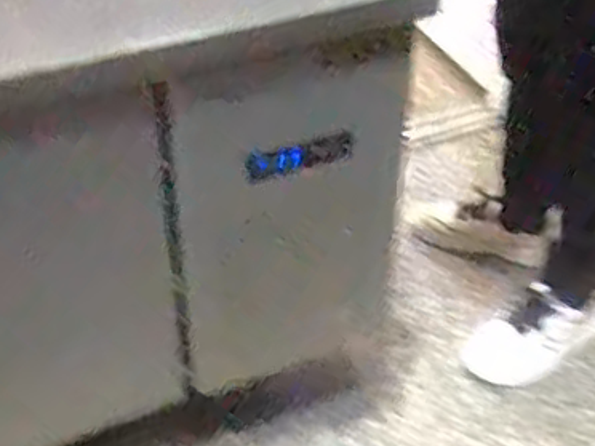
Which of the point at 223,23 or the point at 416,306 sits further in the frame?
the point at 416,306

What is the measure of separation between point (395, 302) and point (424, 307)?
54 mm

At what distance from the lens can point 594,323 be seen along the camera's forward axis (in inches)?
61.13

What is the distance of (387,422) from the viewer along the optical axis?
4.964 feet

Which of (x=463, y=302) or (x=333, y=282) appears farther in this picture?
(x=463, y=302)

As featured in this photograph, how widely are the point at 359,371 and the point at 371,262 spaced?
526 millimetres

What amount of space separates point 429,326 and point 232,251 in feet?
2.001

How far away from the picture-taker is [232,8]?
1064mm

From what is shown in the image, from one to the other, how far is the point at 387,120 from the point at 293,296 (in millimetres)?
262

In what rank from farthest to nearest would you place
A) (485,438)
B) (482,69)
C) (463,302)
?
(482,69), (463,302), (485,438)

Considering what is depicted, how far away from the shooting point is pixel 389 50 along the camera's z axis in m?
1.041

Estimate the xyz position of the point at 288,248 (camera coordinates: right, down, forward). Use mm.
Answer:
(-11, 32, 1138)

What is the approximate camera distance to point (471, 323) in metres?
1.632

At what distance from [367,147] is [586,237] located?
769 mm

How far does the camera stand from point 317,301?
1.151 m

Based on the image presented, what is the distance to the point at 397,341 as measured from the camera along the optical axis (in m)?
1.643

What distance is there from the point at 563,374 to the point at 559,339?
7.3 centimetres

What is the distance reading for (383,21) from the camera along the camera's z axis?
1.038 metres

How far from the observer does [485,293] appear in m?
1.667

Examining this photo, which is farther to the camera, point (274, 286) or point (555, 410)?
point (555, 410)

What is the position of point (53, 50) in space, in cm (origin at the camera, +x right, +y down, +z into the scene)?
(-28.6, -20.3, 105.9)

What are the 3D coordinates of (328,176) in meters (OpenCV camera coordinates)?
(0.038, -0.057, 1.107)

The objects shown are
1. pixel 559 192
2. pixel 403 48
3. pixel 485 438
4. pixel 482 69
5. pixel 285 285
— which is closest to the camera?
pixel 403 48
